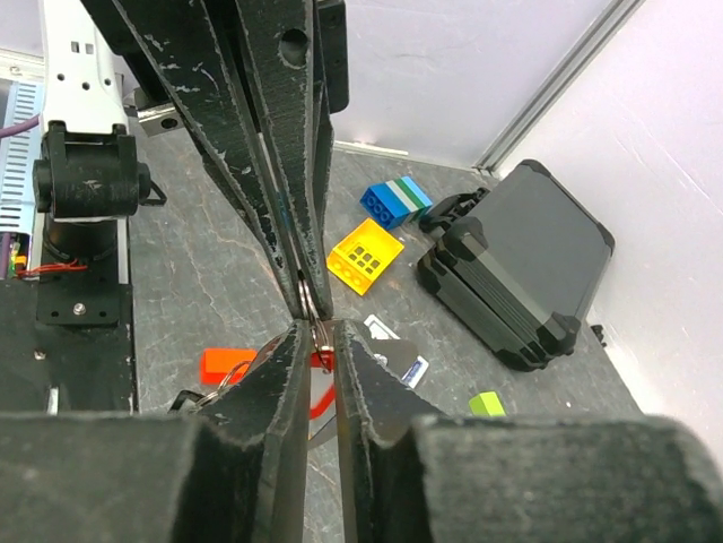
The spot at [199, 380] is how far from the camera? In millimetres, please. 458 millimetres, roughly.
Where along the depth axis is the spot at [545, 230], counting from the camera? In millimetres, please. Roughly 724 millimetres from the viewpoint.
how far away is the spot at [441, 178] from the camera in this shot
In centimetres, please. That's 89.3 centimetres.
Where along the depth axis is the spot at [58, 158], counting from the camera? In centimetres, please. About 36.2 centimetres.
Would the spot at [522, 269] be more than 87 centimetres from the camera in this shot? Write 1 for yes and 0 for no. 0
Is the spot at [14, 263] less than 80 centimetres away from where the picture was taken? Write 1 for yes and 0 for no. 1
